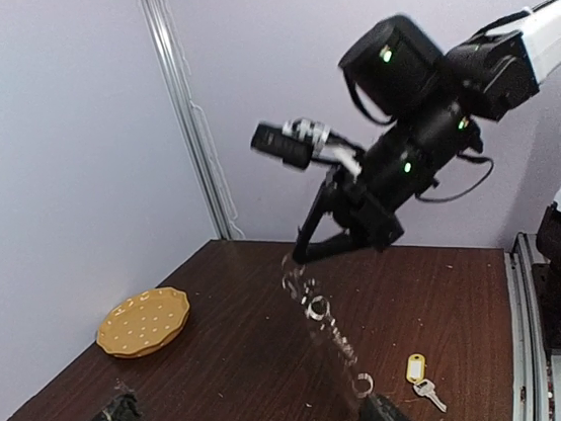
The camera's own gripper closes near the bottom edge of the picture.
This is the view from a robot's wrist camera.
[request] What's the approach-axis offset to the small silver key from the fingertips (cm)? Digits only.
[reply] 17.6
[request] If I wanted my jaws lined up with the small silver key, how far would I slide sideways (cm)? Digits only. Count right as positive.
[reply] 20.9
